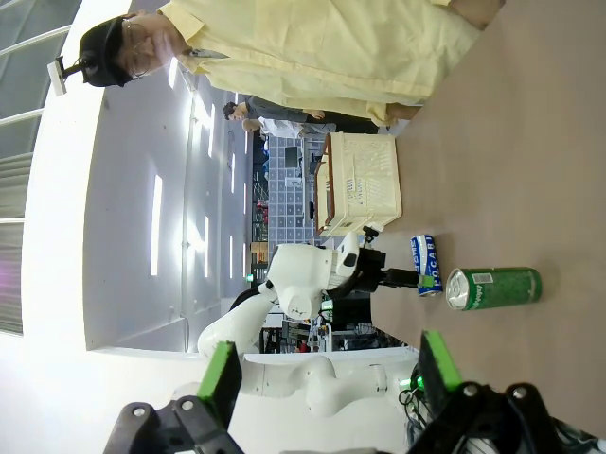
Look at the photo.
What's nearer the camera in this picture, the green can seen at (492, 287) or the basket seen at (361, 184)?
the green can
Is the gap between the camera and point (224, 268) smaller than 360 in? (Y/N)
Y
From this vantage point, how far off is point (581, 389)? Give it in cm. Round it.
27 cm
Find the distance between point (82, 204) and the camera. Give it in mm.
1808 mm
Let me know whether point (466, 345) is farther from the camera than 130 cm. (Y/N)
N
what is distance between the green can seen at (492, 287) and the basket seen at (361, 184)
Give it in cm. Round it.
57 cm
